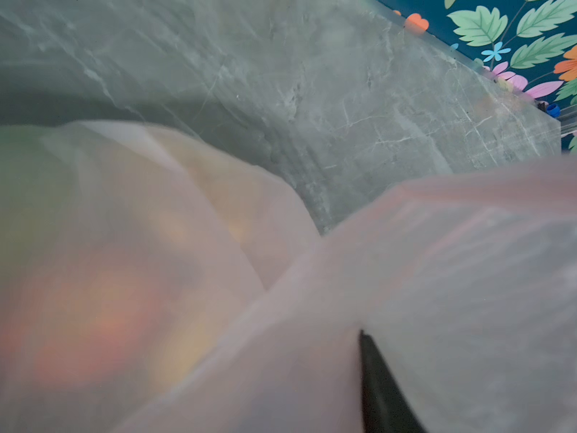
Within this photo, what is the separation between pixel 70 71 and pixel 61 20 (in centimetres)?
3.3

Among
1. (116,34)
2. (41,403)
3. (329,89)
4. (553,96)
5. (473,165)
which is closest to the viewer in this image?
(41,403)

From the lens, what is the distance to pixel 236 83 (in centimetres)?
21.3

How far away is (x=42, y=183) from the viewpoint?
0.178 meters

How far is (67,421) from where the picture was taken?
0.170 meters

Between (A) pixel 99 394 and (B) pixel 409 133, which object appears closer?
(A) pixel 99 394

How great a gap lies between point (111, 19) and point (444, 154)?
33.0cm

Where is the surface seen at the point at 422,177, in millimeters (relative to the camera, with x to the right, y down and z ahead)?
(153, -41, 255)

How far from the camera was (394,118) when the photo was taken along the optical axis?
251 millimetres

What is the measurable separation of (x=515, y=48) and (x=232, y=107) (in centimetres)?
38.7

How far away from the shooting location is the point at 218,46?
211 mm

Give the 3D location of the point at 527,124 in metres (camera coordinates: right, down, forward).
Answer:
(0.363, -0.131, 0.314)

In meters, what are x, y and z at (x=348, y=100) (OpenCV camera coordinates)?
(0.063, -0.112, 0.239)

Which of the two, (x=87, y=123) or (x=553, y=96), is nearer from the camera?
(x=87, y=123)

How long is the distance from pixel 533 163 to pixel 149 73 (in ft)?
1.480

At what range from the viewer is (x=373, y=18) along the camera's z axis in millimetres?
256

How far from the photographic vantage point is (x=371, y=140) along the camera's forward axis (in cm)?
24.2

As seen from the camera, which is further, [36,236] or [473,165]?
[473,165]

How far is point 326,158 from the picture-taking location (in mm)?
228

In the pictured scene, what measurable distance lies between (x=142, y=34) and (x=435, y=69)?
305mm

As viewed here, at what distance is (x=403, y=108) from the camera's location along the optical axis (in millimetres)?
256

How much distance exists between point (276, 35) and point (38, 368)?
0.921 feet

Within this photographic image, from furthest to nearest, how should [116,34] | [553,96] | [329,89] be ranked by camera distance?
[553,96]
[329,89]
[116,34]
